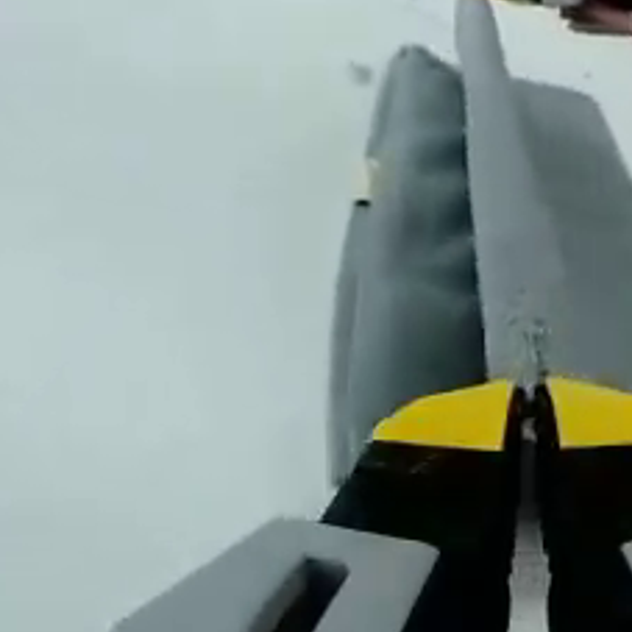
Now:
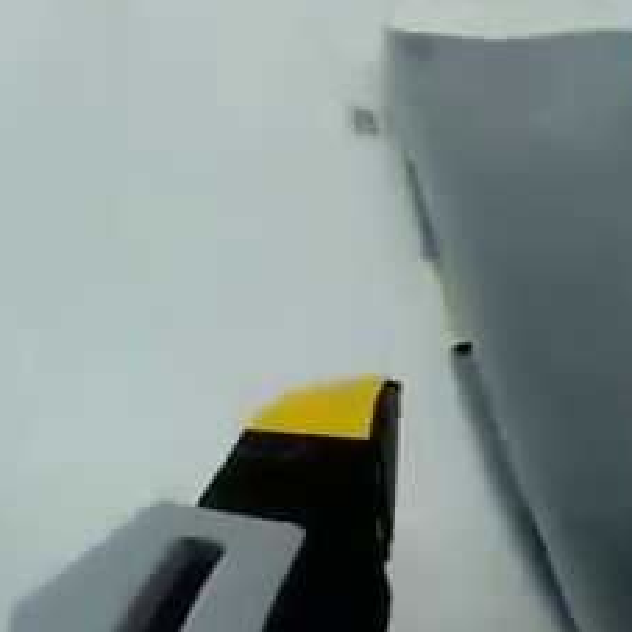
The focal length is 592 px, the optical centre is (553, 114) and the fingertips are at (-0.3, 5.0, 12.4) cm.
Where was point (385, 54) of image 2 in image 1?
[396, 73]
